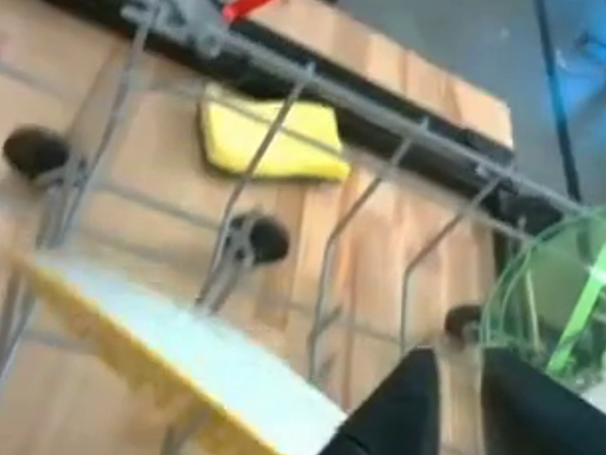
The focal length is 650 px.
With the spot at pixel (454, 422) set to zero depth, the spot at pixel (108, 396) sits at -8.0 cm.
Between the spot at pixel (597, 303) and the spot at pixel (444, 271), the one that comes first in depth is the spot at pixel (597, 303).
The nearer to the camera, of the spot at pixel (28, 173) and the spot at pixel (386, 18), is the spot at pixel (28, 173).
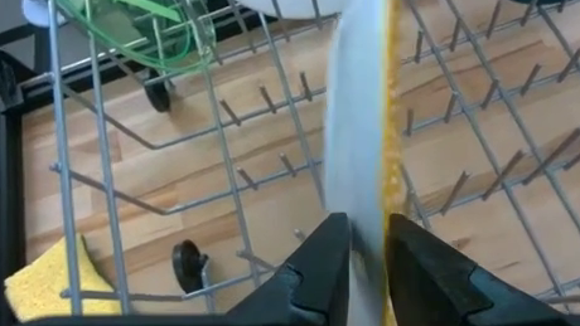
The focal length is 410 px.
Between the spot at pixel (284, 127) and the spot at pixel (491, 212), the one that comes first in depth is the spot at pixel (491, 212).
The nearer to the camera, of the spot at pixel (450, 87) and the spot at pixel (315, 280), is the spot at pixel (315, 280).
